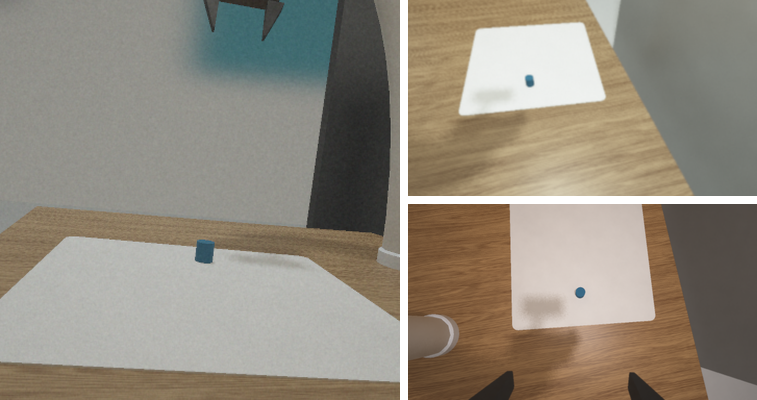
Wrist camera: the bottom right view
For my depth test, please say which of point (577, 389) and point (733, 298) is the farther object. point (733, 298)
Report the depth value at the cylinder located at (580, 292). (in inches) about 15.5in
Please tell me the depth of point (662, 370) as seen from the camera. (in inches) about 16.1in
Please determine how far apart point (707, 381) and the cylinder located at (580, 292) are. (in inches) about 41.7in
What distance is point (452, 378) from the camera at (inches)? about 14.9in
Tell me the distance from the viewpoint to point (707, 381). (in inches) about 39.8in
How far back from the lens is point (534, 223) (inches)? about 17.1in
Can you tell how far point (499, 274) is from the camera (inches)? about 16.3in
